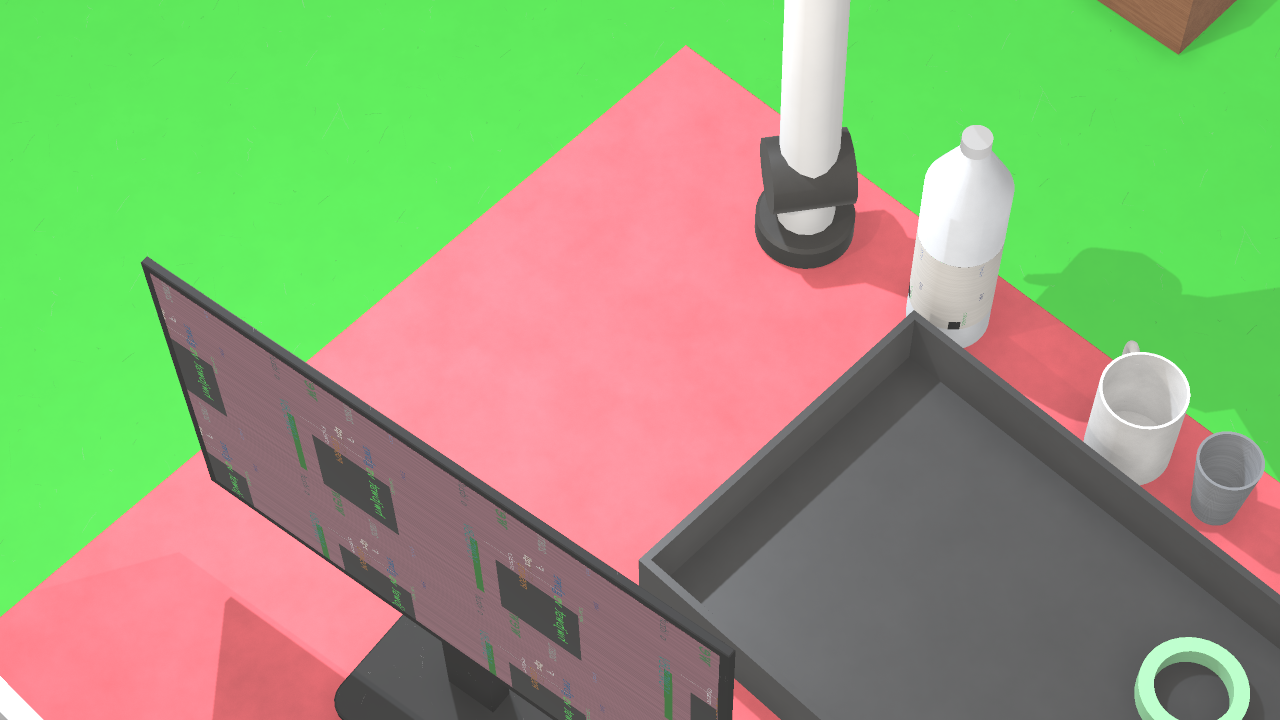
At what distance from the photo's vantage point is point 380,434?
2.019 metres

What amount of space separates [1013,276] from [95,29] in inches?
58.73

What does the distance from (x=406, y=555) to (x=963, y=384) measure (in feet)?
2.189

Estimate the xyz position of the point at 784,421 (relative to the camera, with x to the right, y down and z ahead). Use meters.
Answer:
(0.149, 0.063, 2.580)

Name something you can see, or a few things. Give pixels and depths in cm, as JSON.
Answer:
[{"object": "cup", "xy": [1224, 476], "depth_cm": 251.3}, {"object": "mug", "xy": [1141, 403], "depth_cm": 255.8}]

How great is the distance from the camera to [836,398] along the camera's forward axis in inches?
99.42

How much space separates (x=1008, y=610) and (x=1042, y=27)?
1693 millimetres

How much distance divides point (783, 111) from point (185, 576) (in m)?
0.757

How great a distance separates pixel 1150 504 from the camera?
96.06 inches

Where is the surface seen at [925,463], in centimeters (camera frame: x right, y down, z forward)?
(29.0, 10.5, 254.8)

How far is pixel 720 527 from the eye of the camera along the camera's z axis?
2.506 metres

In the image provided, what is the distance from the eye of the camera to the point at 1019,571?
248.2 cm

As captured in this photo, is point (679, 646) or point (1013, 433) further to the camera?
point (1013, 433)

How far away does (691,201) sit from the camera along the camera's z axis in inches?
107.36

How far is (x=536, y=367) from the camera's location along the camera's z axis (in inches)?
103.06

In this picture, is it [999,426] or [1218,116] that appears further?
[1218,116]

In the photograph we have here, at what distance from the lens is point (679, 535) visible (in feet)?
7.977

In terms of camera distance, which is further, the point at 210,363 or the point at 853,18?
the point at 853,18
